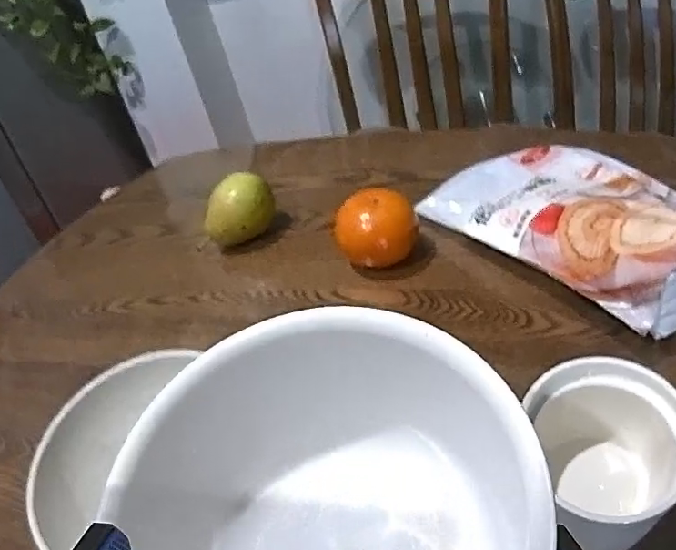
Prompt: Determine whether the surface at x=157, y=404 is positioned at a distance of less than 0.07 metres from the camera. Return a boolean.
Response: False

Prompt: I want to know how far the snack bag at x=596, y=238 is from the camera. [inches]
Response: Close to 12.7 inches.

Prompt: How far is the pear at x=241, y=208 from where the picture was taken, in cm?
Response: It's about 44.7 centimetres away.

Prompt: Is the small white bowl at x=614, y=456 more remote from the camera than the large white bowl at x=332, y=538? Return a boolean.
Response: True

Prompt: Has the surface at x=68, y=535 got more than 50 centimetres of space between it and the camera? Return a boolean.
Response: False

